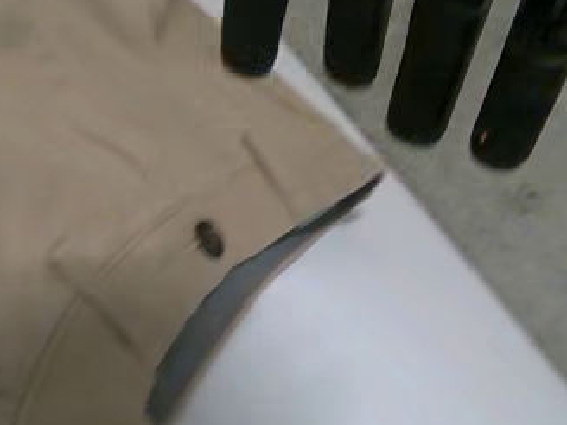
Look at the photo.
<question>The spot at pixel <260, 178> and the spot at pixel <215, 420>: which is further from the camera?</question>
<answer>The spot at pixel <260, 178>.</answer>
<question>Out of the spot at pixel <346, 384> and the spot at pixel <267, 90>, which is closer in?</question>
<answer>It looks like the spot at pixel <346, 384> is nearer.</answer>
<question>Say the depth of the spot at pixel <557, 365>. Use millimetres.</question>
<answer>Somewhere near 567 mm.</answer>
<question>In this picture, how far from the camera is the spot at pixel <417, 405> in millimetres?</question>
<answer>It's about 431 mm away.</answer>
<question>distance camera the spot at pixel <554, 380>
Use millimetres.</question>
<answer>Close to 549 mm.</answer>
